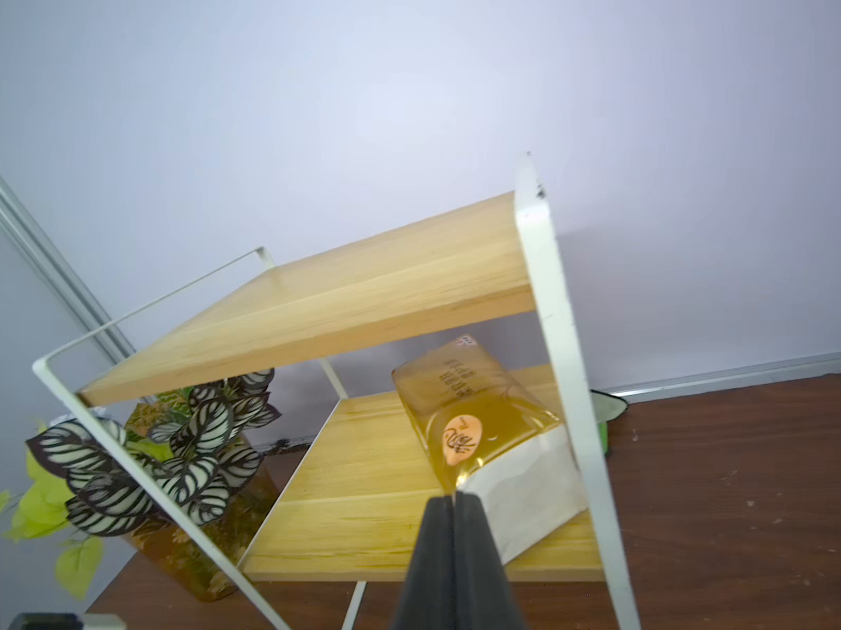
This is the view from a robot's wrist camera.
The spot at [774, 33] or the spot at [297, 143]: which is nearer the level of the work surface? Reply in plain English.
Of the spot at [774, 33] and the spot at [297, 143], the spot at [774, 33] is lower.
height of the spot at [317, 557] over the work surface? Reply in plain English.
Measured up from the work surface, the spot at [317, 557] is at 17.4 centimeters.
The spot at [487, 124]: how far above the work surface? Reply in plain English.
The spot at [487, 124] is 40.0 centimeters above the work surface.
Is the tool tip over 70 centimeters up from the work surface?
no
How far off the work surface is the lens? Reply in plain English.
The camera is 39.2 centimeters above the work surface.
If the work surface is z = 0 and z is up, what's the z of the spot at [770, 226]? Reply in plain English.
The spot at [770, 226] is 18.7 centimeters above the work surface.
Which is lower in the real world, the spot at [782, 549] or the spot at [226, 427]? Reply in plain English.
The one that's lower is the spot at [782, 549].
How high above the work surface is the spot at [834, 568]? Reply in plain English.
The spot at [834, 568] is 0.0 centimeters above the work surface.
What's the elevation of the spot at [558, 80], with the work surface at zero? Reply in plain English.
Measured up from the work surface, the spot at [558, 80] is at 41.2 centimeters.
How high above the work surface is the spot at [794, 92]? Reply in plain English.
Measured up from the work surface, the spot at [794, 92] is at 31.9 centimeters.
